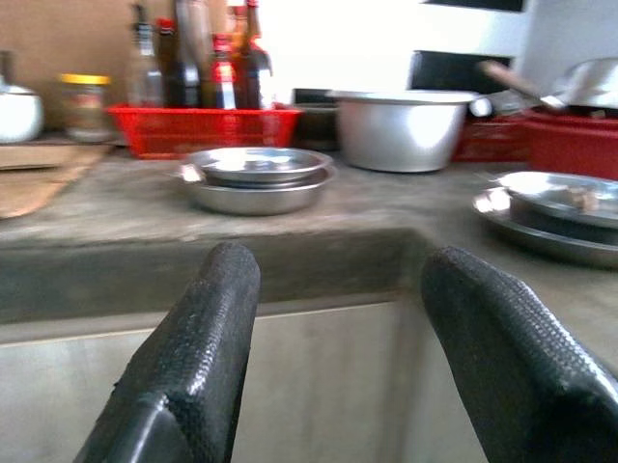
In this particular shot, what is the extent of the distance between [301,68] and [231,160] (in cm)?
46.8

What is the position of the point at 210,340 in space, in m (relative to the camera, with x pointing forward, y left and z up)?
(0.062, 0.016, -0.018)

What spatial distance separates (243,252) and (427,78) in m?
0.961

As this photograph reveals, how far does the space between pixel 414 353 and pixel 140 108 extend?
521 mm

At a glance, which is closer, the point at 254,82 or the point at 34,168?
the point at 34,168

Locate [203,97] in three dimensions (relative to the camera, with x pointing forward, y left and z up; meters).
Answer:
(0.674, 0.181, 0.223)

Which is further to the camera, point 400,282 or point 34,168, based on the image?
point 34,168

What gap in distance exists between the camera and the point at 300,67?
86.5 cm

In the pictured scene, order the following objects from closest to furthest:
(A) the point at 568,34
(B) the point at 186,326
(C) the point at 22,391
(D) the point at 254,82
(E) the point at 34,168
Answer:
(B) the point at 186,326, (C) the point at 22,391, (E) the point at 34,168, (D) the point at 254,82, (A) the point at 568,34

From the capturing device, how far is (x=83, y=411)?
0.390m

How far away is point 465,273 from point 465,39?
1.011 metres

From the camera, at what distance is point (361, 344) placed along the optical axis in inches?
17.42

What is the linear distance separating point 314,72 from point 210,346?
894 mm

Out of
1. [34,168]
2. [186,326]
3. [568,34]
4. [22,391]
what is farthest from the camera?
[568,34]

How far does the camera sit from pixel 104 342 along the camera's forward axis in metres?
0.366

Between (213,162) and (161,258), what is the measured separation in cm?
16.4

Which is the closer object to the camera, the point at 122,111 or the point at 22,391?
the point at 22,391

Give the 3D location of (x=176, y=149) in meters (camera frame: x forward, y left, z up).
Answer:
(0.652, 0.220, 0.129)

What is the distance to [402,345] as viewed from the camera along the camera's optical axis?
1.497 ft

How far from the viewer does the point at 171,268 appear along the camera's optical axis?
35.4cm

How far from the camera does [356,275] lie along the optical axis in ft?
1.340

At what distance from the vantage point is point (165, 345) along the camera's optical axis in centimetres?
6.1

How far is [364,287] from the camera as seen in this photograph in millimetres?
417
